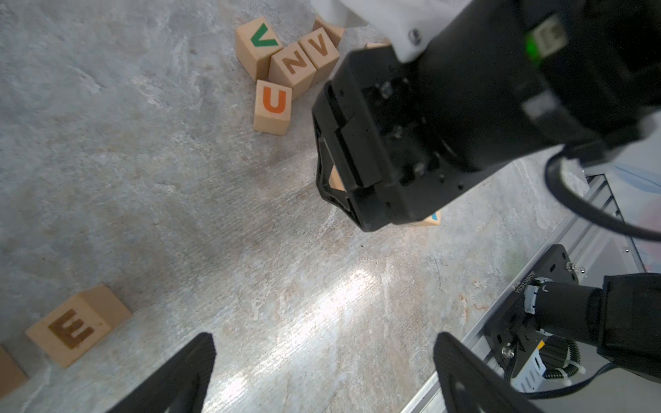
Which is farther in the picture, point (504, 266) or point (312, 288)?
point (504, 266)

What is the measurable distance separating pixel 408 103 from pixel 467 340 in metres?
0.30

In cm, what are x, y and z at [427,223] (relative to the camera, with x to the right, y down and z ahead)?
(11.0, 1.4, 25.0)

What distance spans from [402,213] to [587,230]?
0.51 metres

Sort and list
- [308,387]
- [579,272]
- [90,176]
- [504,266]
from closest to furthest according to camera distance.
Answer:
1. [90,176]
2. [308,387]
3. [504,266]
4. [579,272]

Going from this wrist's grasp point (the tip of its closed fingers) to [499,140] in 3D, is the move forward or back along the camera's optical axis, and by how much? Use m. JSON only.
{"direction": "back", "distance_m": 0.017}

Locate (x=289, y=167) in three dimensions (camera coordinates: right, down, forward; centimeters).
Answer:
(-3.5, -3.9, 22.5)

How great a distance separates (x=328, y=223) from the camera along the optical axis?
233 mm

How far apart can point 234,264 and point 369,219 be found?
0.14 meters

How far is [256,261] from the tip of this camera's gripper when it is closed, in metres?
0.13

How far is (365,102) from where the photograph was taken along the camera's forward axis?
0.286 feet

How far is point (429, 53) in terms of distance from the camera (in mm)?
90

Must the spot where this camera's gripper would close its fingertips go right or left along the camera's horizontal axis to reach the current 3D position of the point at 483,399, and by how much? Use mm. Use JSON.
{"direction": "right", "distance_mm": 46}

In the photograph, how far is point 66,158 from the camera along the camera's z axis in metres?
0.17

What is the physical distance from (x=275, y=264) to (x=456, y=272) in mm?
222

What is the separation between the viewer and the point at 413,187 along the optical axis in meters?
0.09

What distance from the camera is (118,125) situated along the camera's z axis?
0.592 feet

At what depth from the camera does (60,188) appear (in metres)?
0.17

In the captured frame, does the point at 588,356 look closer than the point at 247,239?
No

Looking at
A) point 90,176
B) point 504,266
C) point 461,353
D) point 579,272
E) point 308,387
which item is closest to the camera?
point 461,353

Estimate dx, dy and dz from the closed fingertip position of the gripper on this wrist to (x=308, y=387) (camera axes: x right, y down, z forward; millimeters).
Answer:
(-15, 101, 116)

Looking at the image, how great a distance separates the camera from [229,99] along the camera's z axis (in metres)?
0.21

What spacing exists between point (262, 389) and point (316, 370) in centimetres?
4.9

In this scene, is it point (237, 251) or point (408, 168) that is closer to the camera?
point (408, 168)

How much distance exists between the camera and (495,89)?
0.230 ft

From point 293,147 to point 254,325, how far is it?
15.7cm

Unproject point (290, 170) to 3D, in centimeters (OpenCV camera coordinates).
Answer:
(-3.4, -3.6, 22.5)
